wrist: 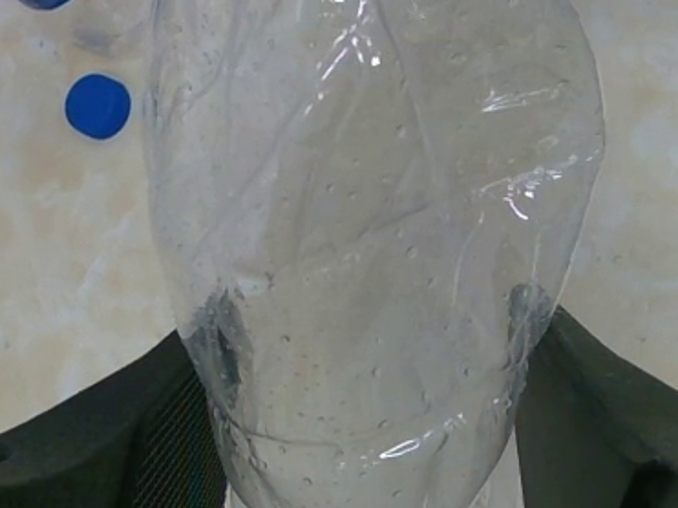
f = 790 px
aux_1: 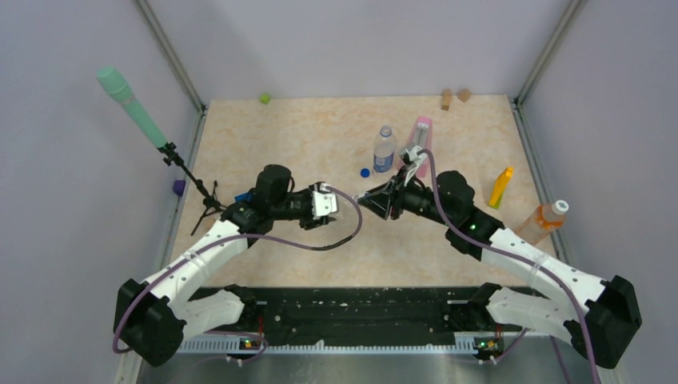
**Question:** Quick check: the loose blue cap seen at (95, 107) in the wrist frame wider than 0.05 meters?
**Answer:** Nope

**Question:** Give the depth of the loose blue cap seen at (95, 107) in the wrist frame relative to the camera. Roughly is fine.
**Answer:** By my estimate, the loose blue cap seen at (95, 107) in the wrist frame is 0.37 meters from the camera.

